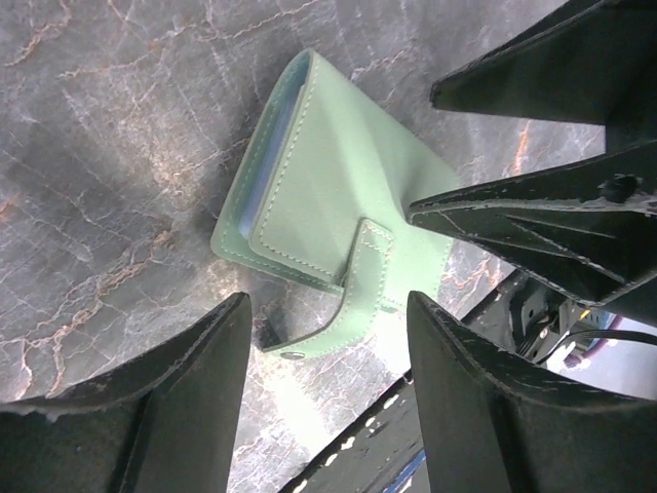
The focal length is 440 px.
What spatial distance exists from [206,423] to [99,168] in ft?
0.282

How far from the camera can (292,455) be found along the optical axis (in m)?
0.215

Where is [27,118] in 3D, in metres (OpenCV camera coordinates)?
(-0.083, -0.035, 0.123)

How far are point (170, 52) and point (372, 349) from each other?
6.44 inches

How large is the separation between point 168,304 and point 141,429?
0.101 metres

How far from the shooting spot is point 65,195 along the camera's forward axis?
133mm

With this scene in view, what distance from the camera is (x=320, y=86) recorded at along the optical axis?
0.491 ft

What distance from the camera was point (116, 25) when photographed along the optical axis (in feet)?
0.425

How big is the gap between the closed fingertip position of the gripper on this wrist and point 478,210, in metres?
0.063

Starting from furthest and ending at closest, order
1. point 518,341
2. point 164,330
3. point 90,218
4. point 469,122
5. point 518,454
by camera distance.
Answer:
1. point 518,341
2. point 469,122
3. point 164,330
4. point 90,218
5. point 518,454

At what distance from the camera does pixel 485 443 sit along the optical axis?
73 mm

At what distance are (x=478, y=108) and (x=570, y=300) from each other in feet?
0.700

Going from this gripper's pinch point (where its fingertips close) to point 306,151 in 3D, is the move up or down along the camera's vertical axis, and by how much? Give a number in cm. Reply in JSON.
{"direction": "up", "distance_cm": 5.1}

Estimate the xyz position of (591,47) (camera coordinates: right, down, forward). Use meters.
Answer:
(0.098, -0.074, 0.162)

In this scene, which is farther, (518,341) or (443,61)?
(518,341)

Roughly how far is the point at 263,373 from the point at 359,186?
0.091m

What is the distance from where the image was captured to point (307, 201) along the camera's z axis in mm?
150

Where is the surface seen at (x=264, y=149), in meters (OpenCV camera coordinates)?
(-0.022, -0.034, 0.155)

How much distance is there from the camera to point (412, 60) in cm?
19.9

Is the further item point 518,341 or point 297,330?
point 518,341

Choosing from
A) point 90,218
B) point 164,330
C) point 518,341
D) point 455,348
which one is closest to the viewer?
point 455,348

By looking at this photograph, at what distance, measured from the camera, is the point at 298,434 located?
0.214 metres

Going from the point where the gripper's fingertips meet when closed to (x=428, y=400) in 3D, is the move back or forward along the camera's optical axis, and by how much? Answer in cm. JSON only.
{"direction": "back", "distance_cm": 3.4}

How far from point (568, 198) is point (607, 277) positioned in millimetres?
49

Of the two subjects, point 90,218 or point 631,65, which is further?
point 631,65

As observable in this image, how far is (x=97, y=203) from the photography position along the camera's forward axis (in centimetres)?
13.8

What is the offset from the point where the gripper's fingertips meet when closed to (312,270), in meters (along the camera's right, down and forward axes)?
(-0.005, -0.011, 0.005)
